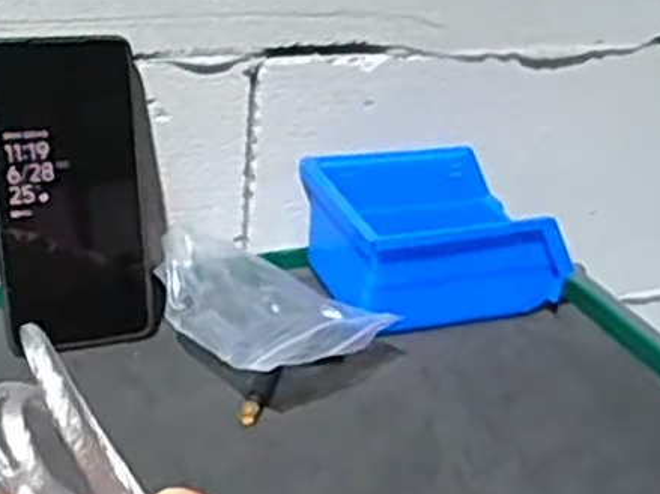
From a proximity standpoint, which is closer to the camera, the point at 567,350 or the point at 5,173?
the point at 5,173

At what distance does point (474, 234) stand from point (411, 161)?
78 millimetres

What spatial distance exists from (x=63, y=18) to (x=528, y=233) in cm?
28.1

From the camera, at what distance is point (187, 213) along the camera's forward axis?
601 mm

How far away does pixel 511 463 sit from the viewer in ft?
1.621

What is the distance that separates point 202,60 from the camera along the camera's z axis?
0.561 meters

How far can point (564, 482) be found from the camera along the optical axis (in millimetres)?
483

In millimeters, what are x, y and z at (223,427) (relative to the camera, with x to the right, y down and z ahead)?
(-53, 89, 497)

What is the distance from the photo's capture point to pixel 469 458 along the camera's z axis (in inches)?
19.49

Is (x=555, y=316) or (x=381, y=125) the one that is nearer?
(x=555, y=316)

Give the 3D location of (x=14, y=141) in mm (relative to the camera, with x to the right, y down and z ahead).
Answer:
(-160, -53, 511)

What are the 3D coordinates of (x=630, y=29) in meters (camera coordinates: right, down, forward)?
(0.197, -0.143, 0.666)

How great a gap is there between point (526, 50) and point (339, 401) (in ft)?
0.882

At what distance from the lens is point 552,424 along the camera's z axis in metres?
0.523

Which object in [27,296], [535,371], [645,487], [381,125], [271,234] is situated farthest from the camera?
[381,125]

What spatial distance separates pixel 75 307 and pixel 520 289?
1.241ft

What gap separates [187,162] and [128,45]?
0.271 ft

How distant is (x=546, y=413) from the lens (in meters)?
0.531

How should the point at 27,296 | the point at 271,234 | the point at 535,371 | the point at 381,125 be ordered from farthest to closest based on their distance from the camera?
1. the point at 381,125
2. the point at 27,296
3. the point at 271,234
4. the point at 535,371

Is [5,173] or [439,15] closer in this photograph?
[5,173]

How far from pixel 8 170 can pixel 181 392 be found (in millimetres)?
143

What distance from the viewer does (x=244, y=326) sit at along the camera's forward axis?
0.533 m

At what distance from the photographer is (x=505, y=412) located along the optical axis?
529 mm
